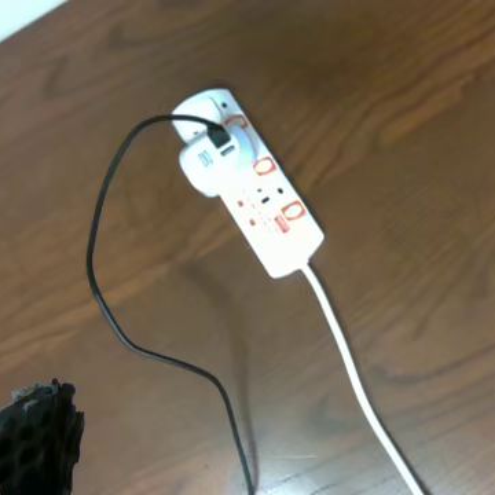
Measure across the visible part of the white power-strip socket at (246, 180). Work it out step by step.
Real size ≈ 6.5 cm
Opposite edges: (222, 197), (277, 161)
Apparent size = √((277 − 222)² + (197 − 161)²) = 66 px
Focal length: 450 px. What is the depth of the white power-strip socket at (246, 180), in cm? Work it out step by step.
Depth = focal length × real size ÷ apparent size = 450 × 6.5 ÷ 66 = 44.3 cm
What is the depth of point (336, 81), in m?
0.472
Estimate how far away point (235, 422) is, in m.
0.431
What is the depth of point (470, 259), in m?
0.432
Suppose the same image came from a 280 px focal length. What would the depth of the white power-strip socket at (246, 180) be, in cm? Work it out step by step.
Depth = focal length × real size ÷ apparent size = 280 × 6.5 ÷ 66 = 27.6 cm
